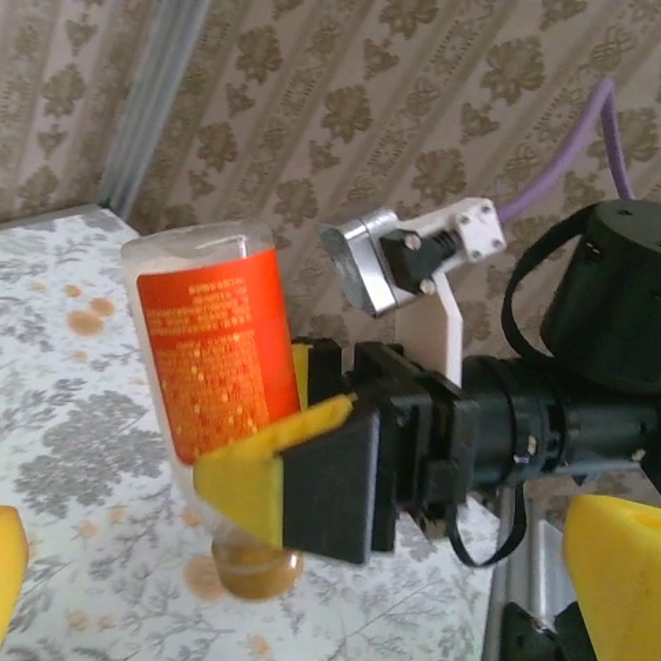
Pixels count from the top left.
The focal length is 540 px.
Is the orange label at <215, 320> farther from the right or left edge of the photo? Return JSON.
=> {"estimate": "right"}
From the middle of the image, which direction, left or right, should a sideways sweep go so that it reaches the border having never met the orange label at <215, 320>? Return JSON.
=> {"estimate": "right"}
